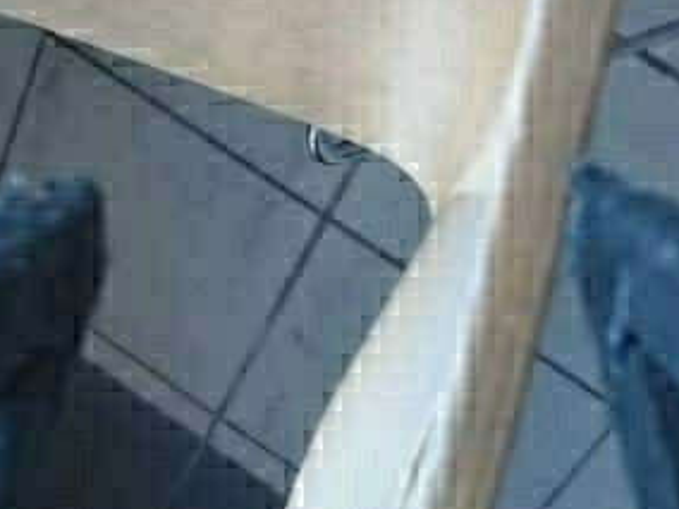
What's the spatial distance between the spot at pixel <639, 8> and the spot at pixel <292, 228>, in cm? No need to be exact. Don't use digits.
Thirty-six centimetres.
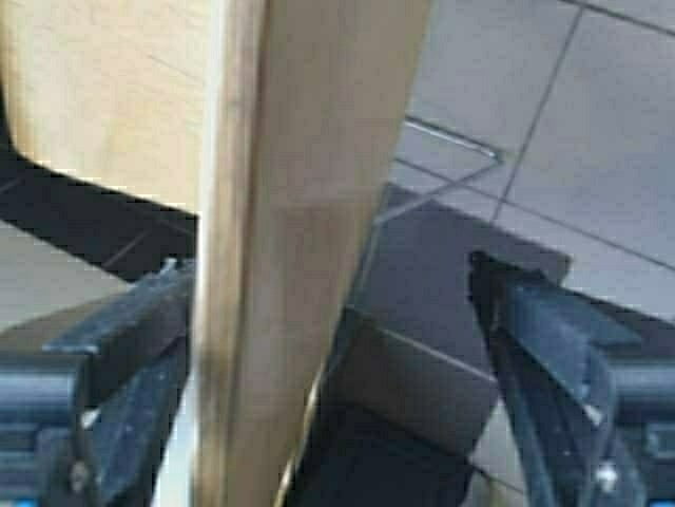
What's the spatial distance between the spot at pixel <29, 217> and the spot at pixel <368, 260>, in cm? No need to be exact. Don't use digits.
Sixty-two centimetres.
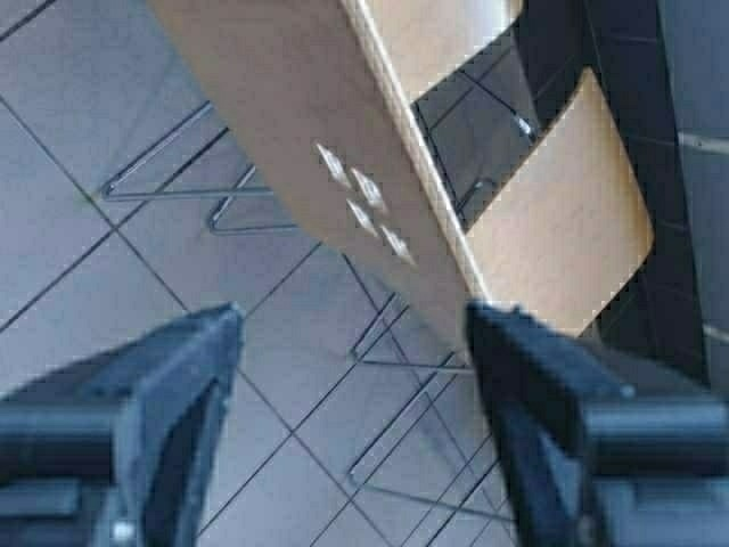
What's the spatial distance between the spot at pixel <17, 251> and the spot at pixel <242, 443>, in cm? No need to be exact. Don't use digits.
Fifty-two centimetres.
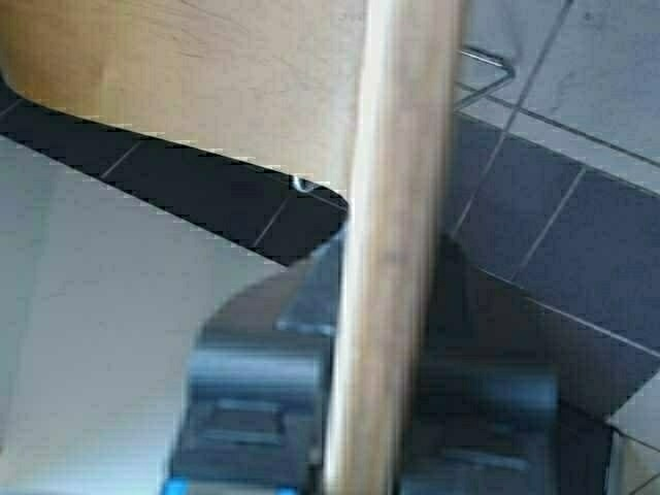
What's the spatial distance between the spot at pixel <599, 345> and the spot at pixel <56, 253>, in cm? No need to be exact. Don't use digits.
Eighty-eight centimetres.
